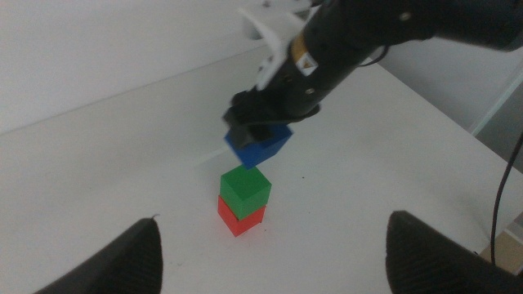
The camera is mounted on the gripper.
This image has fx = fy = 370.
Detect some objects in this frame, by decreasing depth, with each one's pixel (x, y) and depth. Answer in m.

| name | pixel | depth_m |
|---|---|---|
| red cube | [237, 227] | 0.529 |
| green cube | [245, 191] | 0.480 |

